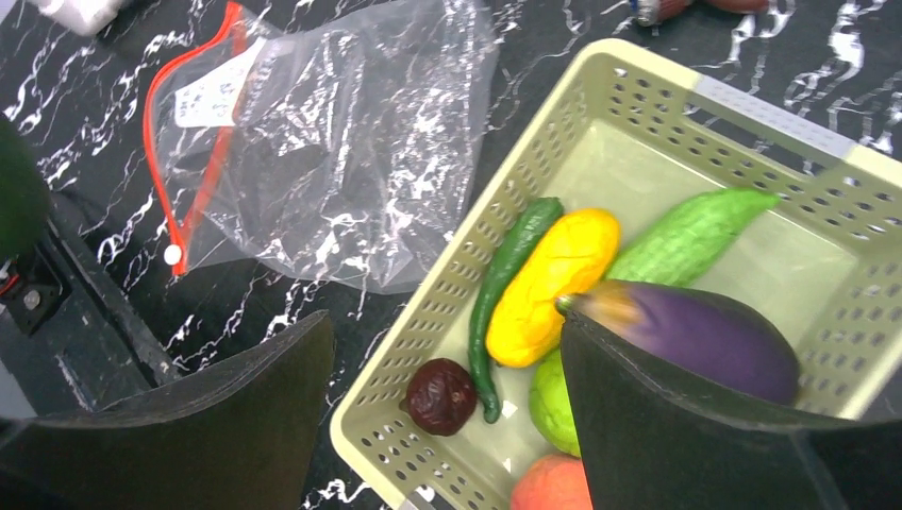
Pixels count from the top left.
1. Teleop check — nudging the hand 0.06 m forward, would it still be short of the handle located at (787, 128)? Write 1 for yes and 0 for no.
1
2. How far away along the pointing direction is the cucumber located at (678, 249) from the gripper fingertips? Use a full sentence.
Along the tool axis, the cucumber located at (678, 249) sits beyond the tool tip by 0.097 m.
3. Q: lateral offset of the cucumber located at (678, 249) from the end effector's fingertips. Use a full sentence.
The lateral offset of the cucumber located at (678, 249) from the gripper fingertips is 0.137 m right.
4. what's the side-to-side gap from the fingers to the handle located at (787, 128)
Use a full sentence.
The TCP must translate sideways to align with the handle located at (787, 128), by 0.172 m right.
